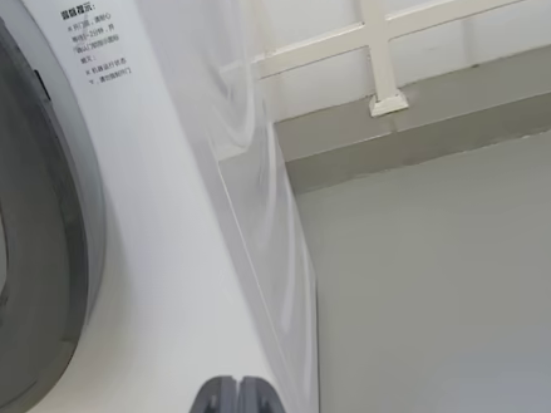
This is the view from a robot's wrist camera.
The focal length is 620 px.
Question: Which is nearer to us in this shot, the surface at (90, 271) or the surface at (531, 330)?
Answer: surface at (90, 271)

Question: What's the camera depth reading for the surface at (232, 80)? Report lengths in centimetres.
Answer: 56.8

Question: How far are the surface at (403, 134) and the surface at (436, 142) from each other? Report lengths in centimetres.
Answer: 6.9

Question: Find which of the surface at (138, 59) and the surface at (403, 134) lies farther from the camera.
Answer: surface at (403, 134)

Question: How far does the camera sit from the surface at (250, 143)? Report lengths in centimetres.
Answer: 58.7

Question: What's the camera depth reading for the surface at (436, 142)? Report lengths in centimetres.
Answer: 119.9

